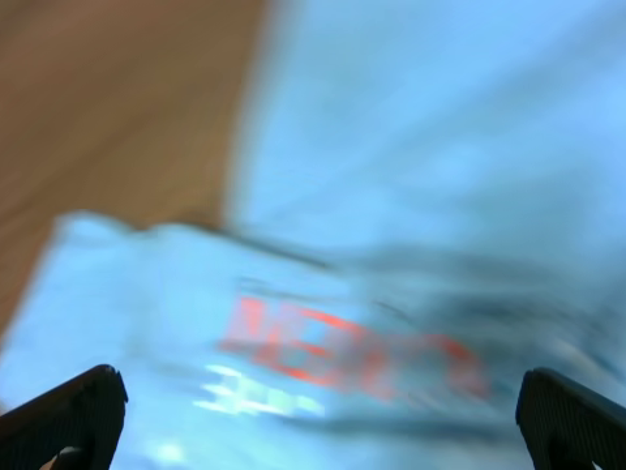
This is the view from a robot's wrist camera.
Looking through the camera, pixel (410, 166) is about 311 mm away.
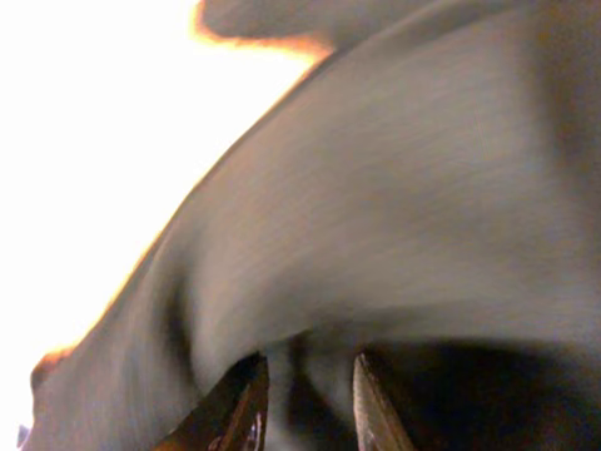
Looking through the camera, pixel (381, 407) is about 66 mm away.
